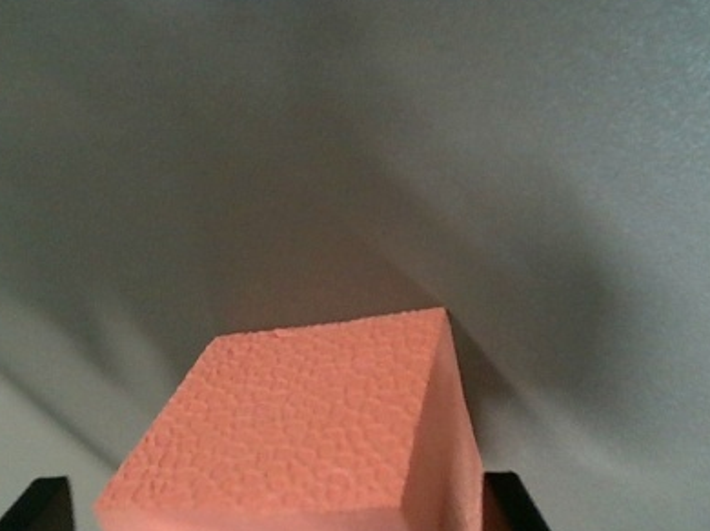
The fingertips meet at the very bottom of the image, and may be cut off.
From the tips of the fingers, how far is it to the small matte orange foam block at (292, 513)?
5.5 centimeters

